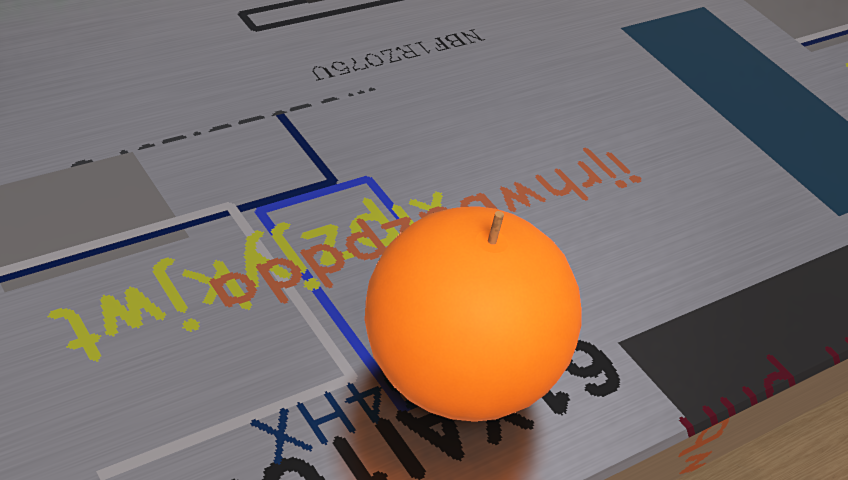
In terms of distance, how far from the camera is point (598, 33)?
51.6 cm

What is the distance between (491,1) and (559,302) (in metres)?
0.235

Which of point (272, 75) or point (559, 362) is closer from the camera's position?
point (559, 362)

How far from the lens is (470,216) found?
330mm

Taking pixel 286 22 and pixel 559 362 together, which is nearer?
pixel 559 362

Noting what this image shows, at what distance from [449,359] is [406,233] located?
4.1 centimetres

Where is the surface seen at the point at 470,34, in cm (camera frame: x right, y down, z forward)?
(2.0, -8.7, 49.9)

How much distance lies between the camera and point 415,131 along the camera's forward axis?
0.445m

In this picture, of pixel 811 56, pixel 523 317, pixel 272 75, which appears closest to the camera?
pixel 523 317

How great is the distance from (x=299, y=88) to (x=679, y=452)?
0.651 feet

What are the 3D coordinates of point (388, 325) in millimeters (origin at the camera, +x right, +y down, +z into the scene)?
(-10, 23, 322)

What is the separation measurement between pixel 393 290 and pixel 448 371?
2.7 centimetres

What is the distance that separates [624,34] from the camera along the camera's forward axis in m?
0.519

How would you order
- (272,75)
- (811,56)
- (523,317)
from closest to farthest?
(523,317) < (272,75) < (811,56)

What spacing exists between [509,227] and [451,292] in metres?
0.029

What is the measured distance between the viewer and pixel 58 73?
1.434ft

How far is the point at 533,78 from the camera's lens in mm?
483

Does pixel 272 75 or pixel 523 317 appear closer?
pixel 523 317

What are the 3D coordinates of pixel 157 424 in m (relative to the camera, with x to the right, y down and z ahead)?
(-0.075, 0.052, 0.331)

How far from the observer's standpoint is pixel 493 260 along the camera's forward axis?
317mm

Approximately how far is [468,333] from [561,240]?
11.2cm

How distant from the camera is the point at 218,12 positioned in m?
0.482

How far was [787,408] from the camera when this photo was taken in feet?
1.298
